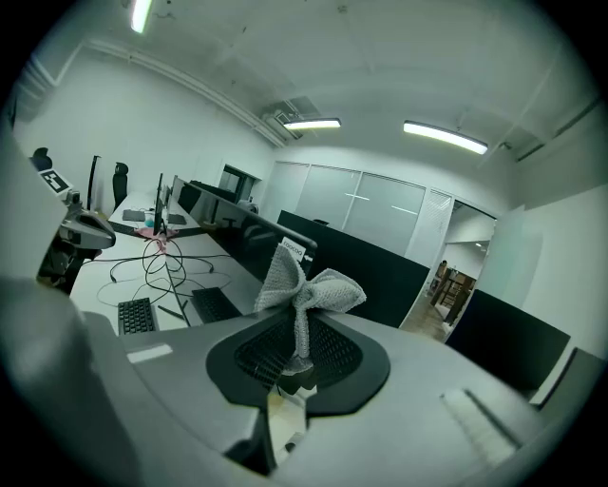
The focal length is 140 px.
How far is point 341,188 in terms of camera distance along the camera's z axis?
267.9cm

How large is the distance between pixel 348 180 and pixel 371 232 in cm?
110.6

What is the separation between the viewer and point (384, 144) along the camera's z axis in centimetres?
222.7

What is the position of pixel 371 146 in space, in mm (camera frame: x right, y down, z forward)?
(1311, -1760, 2357)

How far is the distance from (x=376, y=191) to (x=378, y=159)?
645 mm

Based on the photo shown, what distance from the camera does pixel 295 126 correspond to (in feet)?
7.673

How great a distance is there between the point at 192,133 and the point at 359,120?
3420mm

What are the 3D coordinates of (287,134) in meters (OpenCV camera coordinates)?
(-0.431, -2.628, 3.181)

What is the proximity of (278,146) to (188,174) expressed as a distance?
7.798 feet

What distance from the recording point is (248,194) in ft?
13.022

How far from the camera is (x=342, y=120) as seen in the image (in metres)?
2.638

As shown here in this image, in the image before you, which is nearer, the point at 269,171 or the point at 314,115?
the point at 314,115

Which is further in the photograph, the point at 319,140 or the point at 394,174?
the point at 319,140

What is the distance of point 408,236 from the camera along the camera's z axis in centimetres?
205.4

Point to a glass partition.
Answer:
[370,214]

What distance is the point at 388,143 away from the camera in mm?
2191

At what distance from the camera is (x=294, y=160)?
331.1cm
